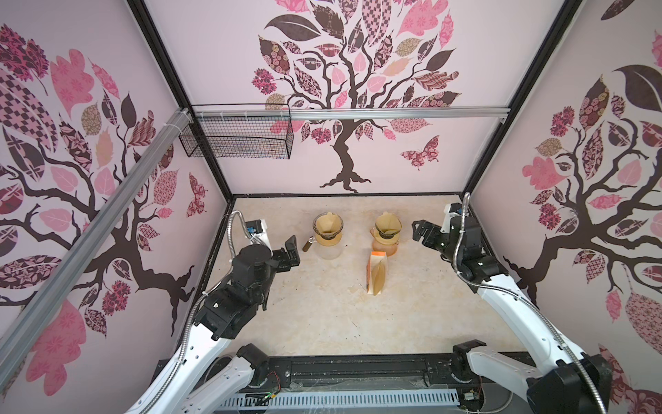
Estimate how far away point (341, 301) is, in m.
0.901
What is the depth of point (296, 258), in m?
0.624
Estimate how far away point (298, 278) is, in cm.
95.5
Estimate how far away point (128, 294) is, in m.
0.672
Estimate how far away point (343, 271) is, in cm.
97.4
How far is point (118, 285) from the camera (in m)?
0.638
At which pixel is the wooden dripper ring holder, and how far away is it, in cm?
(329, 243), 91.6 cm
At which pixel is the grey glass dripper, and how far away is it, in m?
(328, 235), 0.876 m
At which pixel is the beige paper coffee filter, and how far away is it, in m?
(330, 222), 0.929 m
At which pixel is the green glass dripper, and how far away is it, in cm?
(390, 233), 95.2 cm
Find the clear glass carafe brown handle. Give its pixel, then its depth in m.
(326, 252), 1.025 m
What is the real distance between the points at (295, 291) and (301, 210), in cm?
39.7
